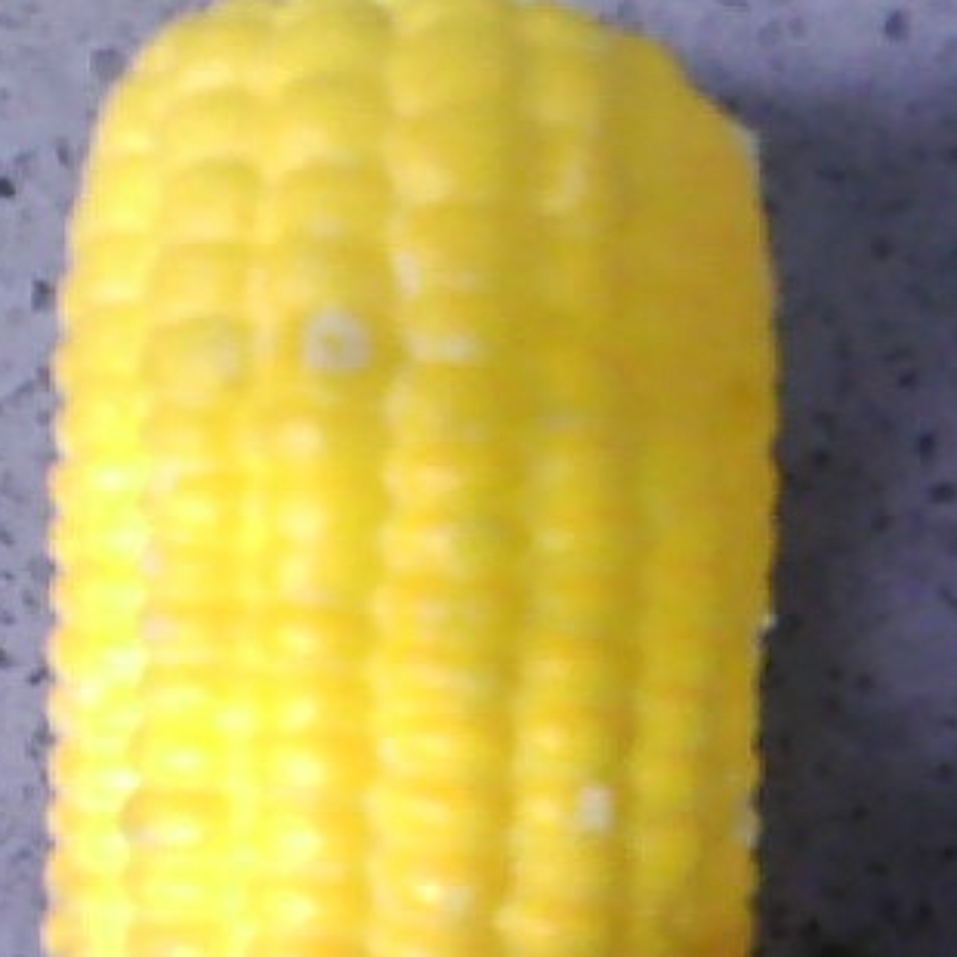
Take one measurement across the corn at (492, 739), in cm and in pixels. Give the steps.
Physical size ≈ 4.6 cm
Opposite edges: (52, 734), (750, 743)
Size in pixels = √((750 − 52)² + (743 − 734)²) = 698 px
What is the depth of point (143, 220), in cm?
9.3
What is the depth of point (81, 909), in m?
0.10
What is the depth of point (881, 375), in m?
0.14
